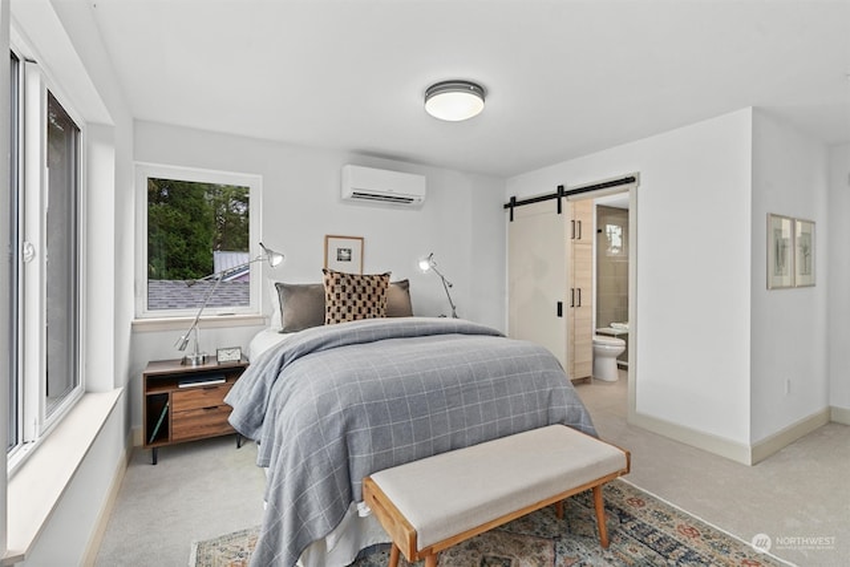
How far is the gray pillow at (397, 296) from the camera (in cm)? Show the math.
Edge pixels: (400, 280), (400, 317)
Actual size: about 30.0 cm
Size in pixels = 317 - 280 = 37 px
Focal length: about 420 px
Distance = focal length * actual size / size in pixels = 420 * 30.0 / 37 = 340.5 cm
